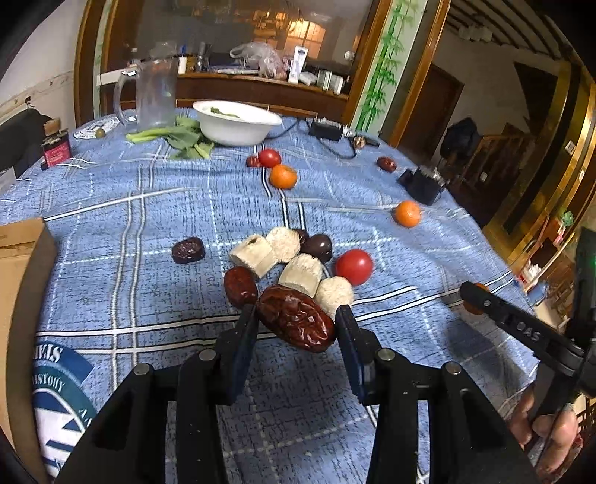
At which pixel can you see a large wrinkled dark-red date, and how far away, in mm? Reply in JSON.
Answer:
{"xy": [295, 321], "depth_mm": 106}

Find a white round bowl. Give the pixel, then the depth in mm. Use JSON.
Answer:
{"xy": [236, 124], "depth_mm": 279}

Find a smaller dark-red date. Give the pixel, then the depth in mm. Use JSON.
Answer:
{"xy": [240, 284], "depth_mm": 145}

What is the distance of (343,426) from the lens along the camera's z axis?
105 millimetres

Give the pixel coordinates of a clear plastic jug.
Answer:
(151, 95)

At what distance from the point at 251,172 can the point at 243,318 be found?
0.711 feet

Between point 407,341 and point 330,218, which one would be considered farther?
point 330,218

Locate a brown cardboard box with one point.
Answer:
(18,274)

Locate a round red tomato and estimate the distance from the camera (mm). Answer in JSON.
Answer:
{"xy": [354, 266], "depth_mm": 171}

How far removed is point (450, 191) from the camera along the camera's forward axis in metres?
2.457

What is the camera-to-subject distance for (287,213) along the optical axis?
8.53 inches

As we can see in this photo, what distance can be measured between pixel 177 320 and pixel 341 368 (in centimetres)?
11.2

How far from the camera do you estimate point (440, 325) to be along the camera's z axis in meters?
0.170

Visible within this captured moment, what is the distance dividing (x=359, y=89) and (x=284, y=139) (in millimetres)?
625

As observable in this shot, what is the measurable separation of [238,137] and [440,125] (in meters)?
5.021

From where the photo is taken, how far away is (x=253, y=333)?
10.2 centimetres

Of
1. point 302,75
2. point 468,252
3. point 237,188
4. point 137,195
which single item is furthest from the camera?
point 302,75

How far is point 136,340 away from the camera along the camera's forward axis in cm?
11.0

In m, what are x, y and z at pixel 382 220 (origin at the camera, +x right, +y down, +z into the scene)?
(0.108, -0.038, 0.276)

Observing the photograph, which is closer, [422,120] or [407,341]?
[407,341]

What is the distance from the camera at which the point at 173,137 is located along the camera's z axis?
0.301m

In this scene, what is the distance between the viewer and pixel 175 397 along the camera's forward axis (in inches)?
2.43

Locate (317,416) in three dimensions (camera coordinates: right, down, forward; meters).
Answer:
(0.012, 0.097, 0.108)
